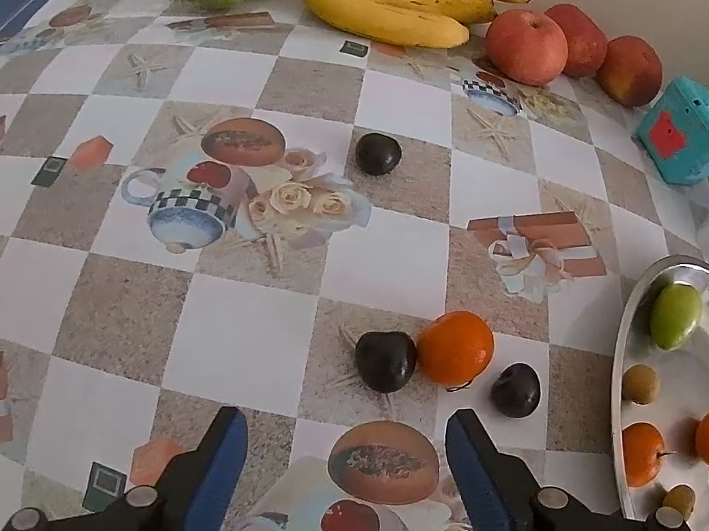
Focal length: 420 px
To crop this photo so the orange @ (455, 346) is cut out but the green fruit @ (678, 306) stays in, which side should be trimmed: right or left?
left
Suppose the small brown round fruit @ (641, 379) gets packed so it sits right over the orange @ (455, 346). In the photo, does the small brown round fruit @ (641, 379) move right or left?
left
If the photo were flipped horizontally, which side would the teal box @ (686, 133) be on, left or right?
left
